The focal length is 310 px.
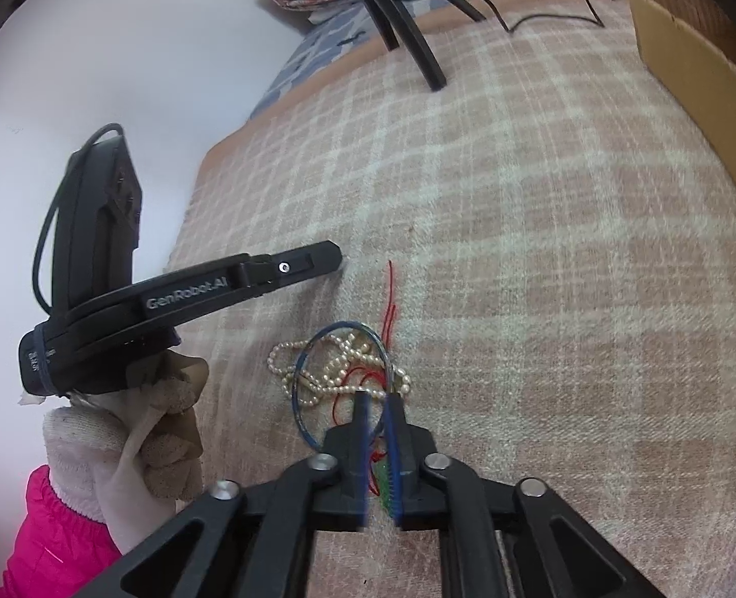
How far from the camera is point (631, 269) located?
9.0 centimetres

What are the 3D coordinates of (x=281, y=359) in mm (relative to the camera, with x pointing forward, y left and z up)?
(194, 55, -38)

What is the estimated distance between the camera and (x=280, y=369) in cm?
19.1

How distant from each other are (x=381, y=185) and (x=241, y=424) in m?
0.192

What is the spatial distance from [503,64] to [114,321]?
0.276m

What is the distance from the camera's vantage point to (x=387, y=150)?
20.6 centimetres

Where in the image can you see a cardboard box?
(706, 90)

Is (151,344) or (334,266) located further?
(334,266)

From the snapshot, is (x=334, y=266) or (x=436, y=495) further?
(x=334, y=266)

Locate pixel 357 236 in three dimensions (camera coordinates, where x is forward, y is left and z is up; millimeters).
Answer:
(190, 6, 39)

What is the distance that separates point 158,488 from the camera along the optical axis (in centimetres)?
11.2

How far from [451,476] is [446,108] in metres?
0.217

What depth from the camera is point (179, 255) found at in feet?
1.425

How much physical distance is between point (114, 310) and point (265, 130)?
0.407 meters

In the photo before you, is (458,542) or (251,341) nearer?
(458,542)

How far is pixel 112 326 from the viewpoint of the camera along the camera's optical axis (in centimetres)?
8.0

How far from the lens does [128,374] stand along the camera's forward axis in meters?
0.106

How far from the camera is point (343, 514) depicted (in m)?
0.060
